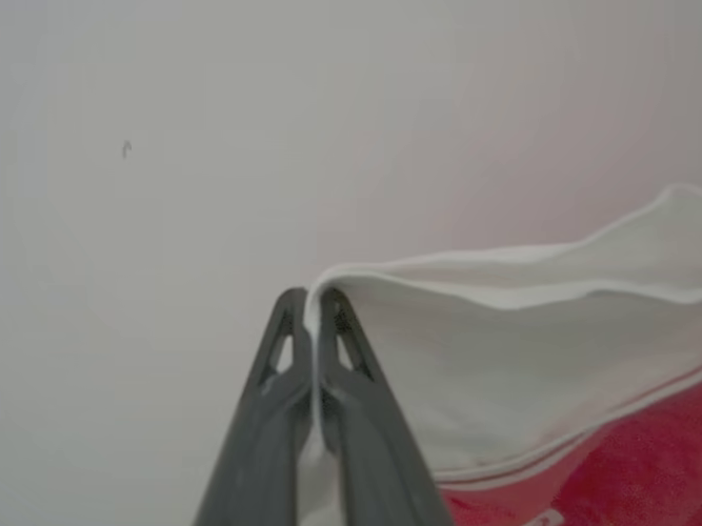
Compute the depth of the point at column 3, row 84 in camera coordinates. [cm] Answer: 27.9 centimeters
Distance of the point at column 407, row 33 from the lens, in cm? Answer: 30.4 centimeters
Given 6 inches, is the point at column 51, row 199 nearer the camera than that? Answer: Nope
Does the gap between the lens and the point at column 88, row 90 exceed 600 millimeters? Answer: Nope
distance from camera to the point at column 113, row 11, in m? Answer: 0.275 meters
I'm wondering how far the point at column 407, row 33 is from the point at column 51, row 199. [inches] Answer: 9.4 inches
